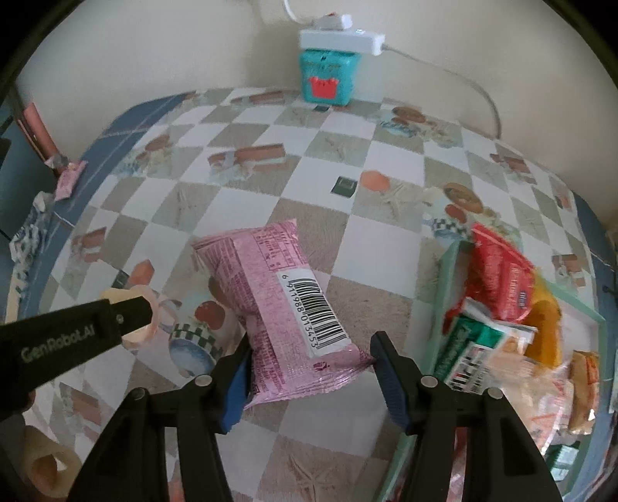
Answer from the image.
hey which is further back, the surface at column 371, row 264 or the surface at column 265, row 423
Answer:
The surface at column 371, row 264
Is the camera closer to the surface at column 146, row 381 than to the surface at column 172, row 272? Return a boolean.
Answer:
True
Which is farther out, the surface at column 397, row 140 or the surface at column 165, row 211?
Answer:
The surface at column 397, row 140
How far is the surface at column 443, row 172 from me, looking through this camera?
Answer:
About 9.1 in
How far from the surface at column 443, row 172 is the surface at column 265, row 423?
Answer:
About 12.0 in
